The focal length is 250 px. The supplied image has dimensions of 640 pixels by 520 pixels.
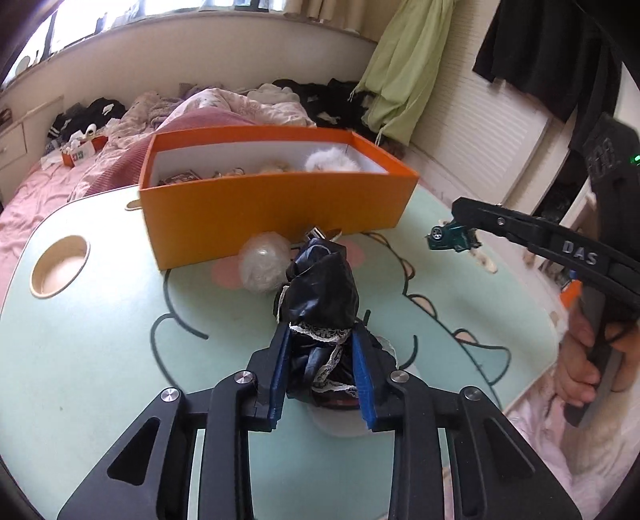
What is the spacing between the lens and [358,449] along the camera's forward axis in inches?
4.08

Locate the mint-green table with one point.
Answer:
(100, 340)

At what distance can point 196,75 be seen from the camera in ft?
2.700

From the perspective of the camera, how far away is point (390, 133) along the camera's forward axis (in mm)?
863

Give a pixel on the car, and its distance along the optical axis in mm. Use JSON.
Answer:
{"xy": [452, 237], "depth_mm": 152}

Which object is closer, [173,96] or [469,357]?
[469,357]

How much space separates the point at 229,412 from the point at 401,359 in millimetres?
123

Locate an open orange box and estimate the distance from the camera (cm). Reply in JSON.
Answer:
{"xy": [272, 216], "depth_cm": 16.4}

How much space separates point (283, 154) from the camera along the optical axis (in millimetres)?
258

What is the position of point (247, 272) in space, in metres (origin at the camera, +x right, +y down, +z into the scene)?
(-0.042, 0.002, 0.141)

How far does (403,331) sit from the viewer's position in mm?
166

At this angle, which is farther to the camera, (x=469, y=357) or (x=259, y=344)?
(x=469, y=357)

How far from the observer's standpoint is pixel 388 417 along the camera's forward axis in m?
0.063

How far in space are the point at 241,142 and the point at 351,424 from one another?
26.3 cm

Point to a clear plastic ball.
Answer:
(262, 262)

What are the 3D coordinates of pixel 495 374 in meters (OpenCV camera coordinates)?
(0.146, 0.087, 0.150)

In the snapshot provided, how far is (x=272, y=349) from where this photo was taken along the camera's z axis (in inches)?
3.68

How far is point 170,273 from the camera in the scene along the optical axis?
0.503ft

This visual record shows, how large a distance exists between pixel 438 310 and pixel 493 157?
823 millimetres

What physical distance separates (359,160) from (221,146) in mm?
163

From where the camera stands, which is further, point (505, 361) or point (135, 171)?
point (135, 171)
